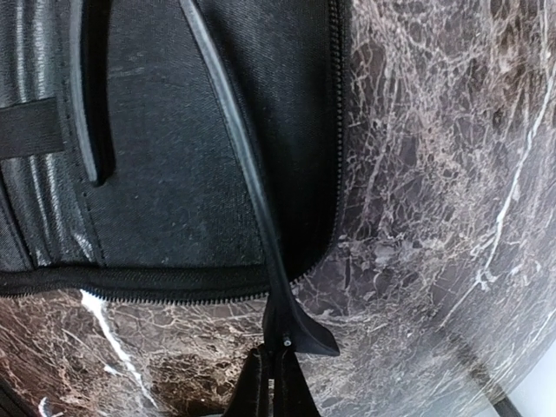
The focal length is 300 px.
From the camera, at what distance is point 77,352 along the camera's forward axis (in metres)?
0.125

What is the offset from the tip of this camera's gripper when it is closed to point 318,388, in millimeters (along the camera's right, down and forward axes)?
(32, 68, 79)

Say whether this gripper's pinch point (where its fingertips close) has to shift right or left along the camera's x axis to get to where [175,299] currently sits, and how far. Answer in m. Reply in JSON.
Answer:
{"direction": "left", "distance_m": 0.036}

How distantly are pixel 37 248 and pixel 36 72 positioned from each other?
6.4cm

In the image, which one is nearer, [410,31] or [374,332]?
[410,31]

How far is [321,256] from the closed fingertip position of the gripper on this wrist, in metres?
0.045

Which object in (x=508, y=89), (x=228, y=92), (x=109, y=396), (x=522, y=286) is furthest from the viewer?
(x=522, y=286)

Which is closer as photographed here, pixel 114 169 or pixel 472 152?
pixel 114 169

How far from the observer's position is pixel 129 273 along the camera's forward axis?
100 mm

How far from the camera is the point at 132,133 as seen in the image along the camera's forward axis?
0.266ft

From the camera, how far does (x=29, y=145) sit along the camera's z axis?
0.074 meters

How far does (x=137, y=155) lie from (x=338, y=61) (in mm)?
70

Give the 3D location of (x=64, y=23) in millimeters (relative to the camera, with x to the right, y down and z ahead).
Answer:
(-61, -55, 62)

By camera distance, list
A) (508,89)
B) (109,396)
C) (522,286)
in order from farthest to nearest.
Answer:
(522,286)
(109,396)
(508,89)

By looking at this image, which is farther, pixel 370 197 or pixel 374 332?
pixel 374 332

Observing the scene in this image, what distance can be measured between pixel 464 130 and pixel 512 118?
1.52 inches

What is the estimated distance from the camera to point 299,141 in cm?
9.3

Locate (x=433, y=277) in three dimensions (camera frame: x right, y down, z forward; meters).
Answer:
(0.090, 0.038, 0.144)

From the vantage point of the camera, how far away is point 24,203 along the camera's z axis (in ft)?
0.266

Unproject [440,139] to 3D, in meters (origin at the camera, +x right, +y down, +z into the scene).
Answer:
(0.071, -0.029, 0.108)

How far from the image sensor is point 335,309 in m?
0.138

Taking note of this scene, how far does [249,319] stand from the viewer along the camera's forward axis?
131mm

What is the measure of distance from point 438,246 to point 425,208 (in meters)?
0.028

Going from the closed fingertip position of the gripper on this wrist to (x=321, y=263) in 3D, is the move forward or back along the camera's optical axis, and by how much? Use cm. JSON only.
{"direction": "forward", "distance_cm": 3.0}

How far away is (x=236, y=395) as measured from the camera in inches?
2.53

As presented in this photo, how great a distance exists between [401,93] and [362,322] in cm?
11.6

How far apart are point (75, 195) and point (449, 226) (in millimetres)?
162
